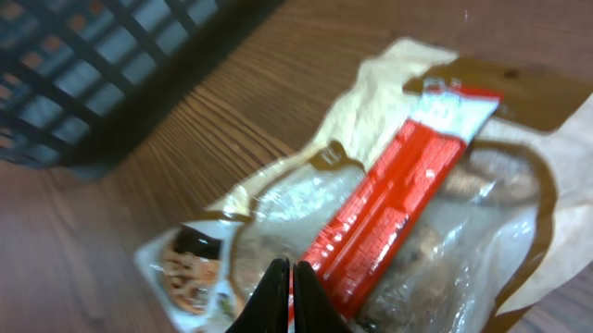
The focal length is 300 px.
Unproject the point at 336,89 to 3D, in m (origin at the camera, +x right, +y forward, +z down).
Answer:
(0.031, 0.217, -0.055)

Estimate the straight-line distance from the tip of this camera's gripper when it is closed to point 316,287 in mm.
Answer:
23

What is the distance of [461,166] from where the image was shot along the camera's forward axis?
0.419 feet

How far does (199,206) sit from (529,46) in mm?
229

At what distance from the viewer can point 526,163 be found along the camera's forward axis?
12.1cm

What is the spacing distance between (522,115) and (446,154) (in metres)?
0.05

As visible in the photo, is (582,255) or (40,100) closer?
(582,255)

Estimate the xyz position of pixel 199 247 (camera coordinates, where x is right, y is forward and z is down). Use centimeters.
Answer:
(-4.7, 14.9, 4.1)

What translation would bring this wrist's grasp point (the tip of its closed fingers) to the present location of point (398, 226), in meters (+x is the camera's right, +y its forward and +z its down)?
(0.040, 0.018, -0.012)

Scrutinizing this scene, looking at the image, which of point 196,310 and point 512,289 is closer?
point 512,289

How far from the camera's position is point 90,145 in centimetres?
24.3

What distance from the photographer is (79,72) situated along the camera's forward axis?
20.9 cm

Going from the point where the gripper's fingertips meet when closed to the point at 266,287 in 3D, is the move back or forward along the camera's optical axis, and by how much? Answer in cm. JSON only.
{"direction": "back", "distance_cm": 2.2}

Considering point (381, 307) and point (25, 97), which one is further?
point (25, 97)

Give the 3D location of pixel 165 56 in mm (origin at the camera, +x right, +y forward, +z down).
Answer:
(-106, 246, -90)

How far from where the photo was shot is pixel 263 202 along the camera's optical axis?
16.3 centimetres

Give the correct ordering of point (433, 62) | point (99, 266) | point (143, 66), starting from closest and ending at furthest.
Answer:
point (433, 62)
point (99, 266)
point (143, 66)

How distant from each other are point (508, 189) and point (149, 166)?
248mm

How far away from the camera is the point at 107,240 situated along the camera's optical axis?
0.23 m

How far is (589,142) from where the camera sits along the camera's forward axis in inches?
4.77

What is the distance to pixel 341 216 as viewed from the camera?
0.12 metres

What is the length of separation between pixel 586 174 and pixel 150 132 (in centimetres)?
29.9

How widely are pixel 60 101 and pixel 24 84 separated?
0.02 m

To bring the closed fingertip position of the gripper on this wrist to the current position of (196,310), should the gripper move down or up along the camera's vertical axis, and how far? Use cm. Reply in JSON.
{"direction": "down", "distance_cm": 3.1}

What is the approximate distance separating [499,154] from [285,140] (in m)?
0.13

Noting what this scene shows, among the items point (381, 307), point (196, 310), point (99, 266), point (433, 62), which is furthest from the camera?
point (99, 266)

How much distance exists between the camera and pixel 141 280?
0.637 ft
